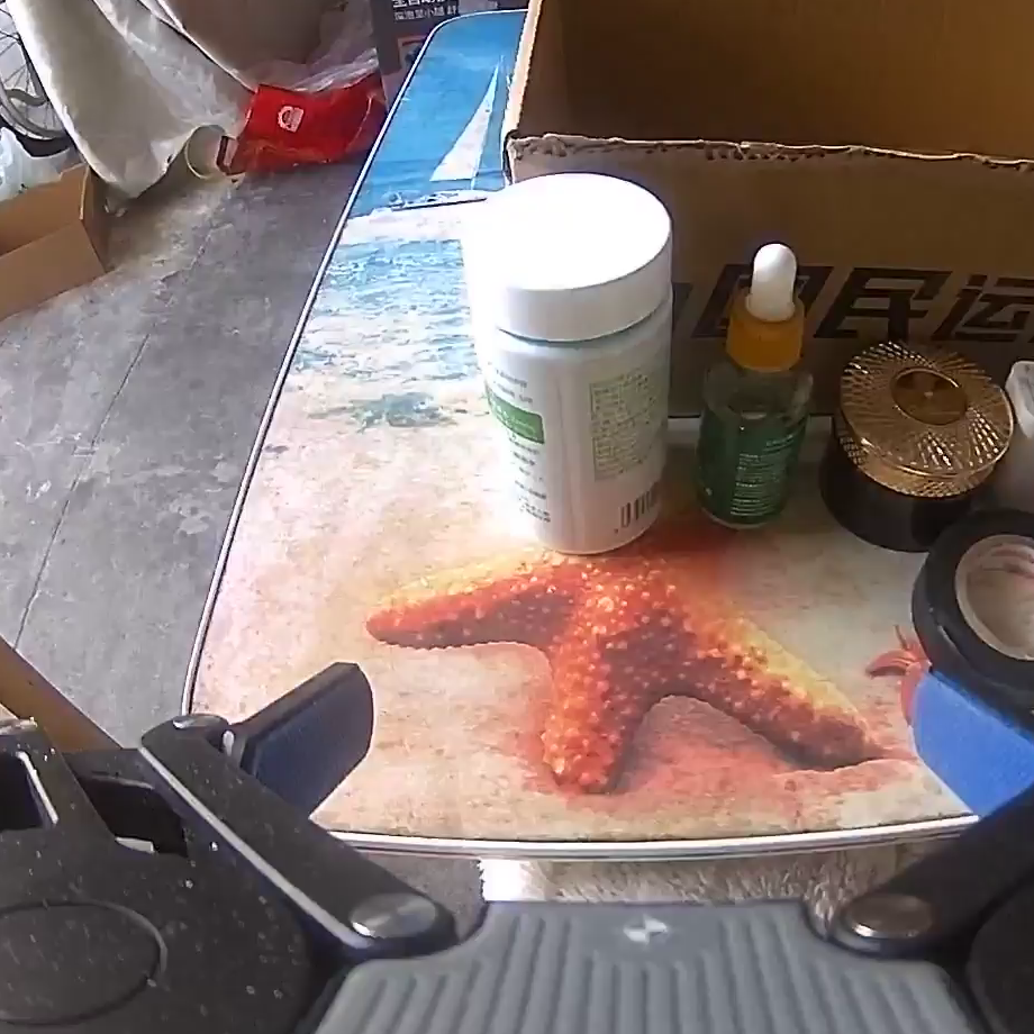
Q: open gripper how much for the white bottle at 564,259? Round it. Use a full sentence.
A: To fit around the white bottle at 564,259, the fingers should spread 5 cm.
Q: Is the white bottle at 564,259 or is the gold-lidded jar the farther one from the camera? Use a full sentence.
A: Comparing the gold-lidded jar and the white bottle at 564,259, the more distant object is the gold-lidded jar.
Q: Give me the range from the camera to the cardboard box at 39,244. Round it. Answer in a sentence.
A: The distance from the camera to the cardboard box at 39,244 comes out to 103 cm.
